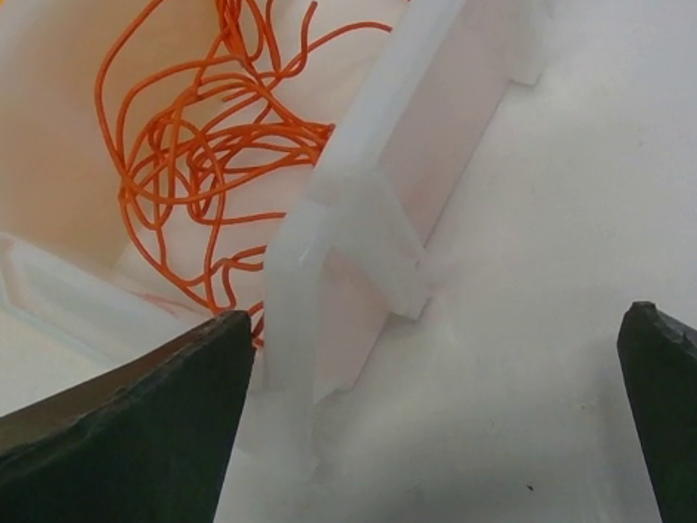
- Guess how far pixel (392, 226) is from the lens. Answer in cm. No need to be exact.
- 15 centimetres.
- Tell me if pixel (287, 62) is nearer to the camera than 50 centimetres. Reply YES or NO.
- YES.
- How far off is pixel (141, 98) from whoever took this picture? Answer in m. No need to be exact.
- 0.21 metres.
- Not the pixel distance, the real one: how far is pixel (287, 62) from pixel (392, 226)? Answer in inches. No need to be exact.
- 5 inches.
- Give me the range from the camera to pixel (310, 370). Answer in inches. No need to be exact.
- 6 inches.
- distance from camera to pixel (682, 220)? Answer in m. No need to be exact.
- 0.18 metres.
